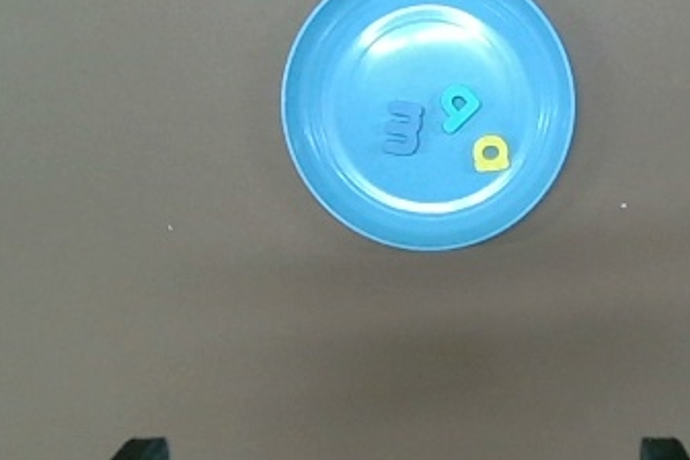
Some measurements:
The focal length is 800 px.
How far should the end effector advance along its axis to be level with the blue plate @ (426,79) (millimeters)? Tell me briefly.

Still 396 mm.

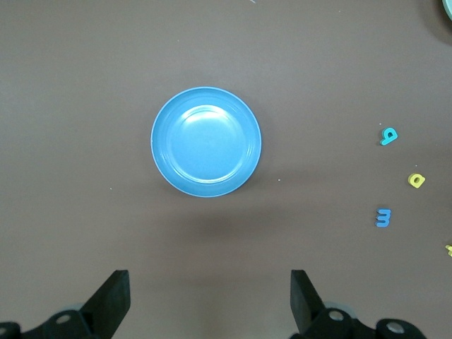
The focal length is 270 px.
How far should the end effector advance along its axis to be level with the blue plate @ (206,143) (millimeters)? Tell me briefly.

Still 352 mm.

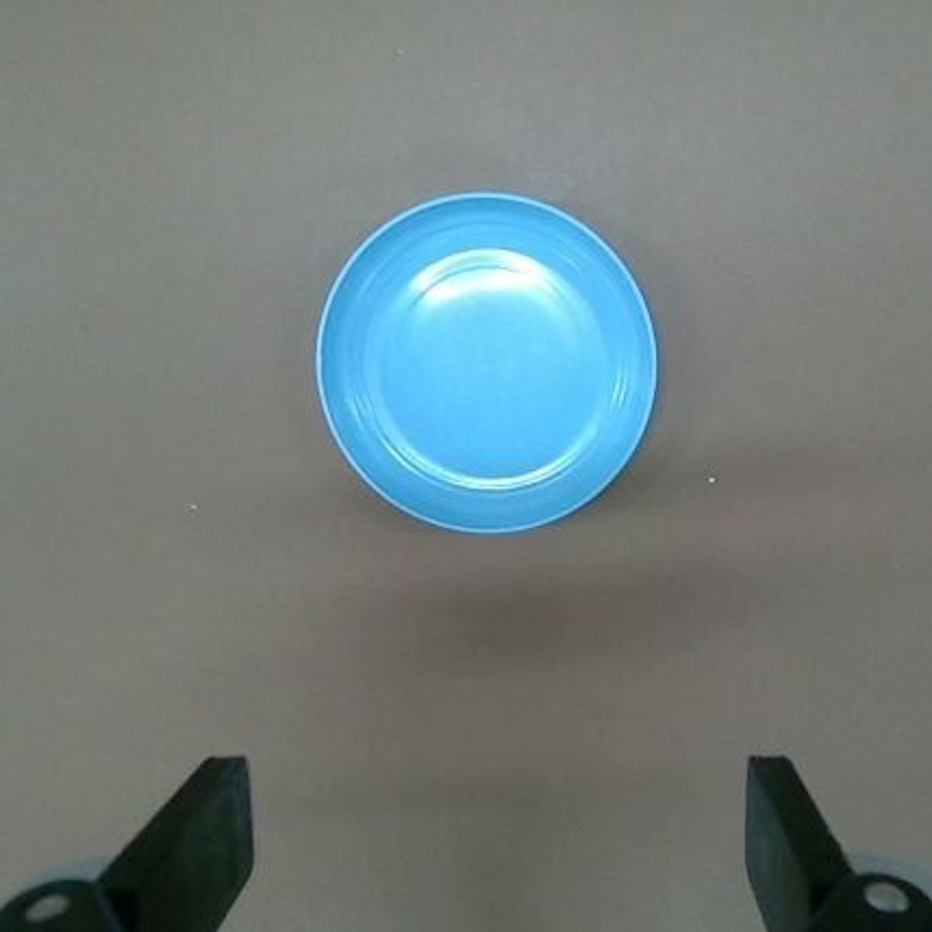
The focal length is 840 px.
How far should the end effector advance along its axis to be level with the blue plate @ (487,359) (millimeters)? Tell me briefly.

Still 351 mm.

